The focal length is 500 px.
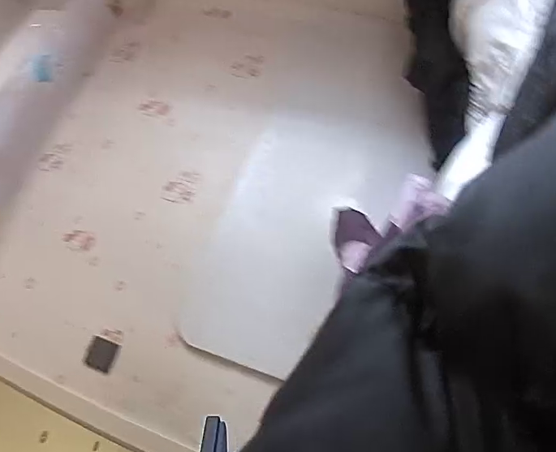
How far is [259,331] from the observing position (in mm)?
1296

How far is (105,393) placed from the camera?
1.26 meters

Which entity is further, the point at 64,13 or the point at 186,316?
the point at 64,13

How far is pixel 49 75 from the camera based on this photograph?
5.614 ft

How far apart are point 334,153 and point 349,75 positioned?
35.2 cm

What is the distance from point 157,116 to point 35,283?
712 mm

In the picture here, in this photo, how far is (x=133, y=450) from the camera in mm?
1274

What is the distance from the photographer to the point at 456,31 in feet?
4.29

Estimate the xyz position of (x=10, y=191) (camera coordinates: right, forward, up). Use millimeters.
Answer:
(-950, 1619, 153)

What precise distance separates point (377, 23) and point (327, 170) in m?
0.74

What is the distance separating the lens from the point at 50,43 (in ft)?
5.58

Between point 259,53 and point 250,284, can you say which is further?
point 259,53

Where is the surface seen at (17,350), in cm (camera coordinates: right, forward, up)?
(-79.8, 134.8, -35.8)

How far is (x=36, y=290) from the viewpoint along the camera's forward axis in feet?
4.71

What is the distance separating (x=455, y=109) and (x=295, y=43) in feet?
2.55

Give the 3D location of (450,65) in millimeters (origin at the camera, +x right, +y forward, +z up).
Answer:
(472, 1272, 453)

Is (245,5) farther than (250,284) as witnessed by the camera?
Yes

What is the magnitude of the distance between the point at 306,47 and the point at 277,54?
0.367ft

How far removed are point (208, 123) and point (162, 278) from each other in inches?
22.43

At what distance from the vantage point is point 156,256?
4.720 ft

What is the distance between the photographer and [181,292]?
137.6cm
